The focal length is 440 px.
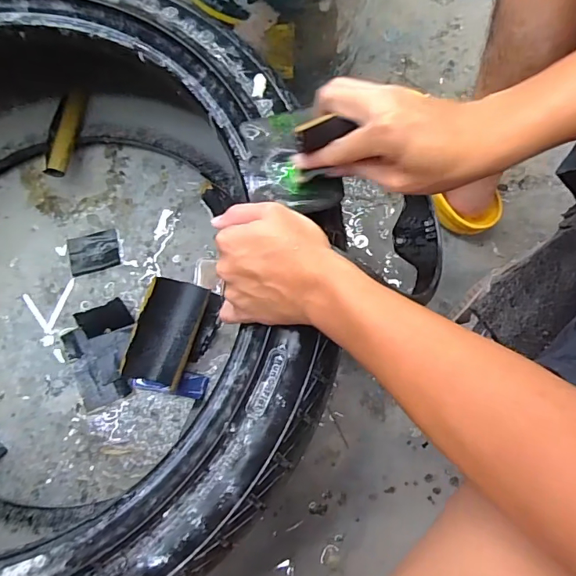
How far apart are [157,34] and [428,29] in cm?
51.0

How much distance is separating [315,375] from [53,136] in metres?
0.551

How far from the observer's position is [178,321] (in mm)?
593

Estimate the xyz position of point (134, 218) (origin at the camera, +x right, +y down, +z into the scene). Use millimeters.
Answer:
(-233, -105, 663)

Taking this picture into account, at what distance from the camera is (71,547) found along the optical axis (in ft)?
1.096

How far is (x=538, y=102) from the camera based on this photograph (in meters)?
0.282

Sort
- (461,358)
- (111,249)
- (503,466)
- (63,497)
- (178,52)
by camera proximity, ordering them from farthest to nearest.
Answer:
(111,249), (63,497), (178,52), (461,358), (503,466)

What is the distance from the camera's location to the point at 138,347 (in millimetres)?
572

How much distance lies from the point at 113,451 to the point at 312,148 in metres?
0.476

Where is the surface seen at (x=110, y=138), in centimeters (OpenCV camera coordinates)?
(-26.8, -22.7, 66.1)

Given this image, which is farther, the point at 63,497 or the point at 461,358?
the point at 63,497

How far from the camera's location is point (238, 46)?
43.8 centimetres

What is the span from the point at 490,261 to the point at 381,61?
0.372m

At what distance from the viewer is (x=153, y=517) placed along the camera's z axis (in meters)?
0.326

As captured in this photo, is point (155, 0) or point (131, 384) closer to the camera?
point (155, 0)

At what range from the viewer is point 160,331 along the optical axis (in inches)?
23.01

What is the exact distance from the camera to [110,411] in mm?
588

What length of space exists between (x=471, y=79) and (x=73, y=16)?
0.584 meters

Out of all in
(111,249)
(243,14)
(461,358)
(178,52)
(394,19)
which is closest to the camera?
(461,358)

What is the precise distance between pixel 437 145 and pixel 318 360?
0.616 feet

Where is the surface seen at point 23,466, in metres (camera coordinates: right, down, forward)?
(-0.350, 0.236, 0.578)

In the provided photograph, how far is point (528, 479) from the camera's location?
0.604 ft

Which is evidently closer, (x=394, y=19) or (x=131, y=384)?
(x=131, y=384)
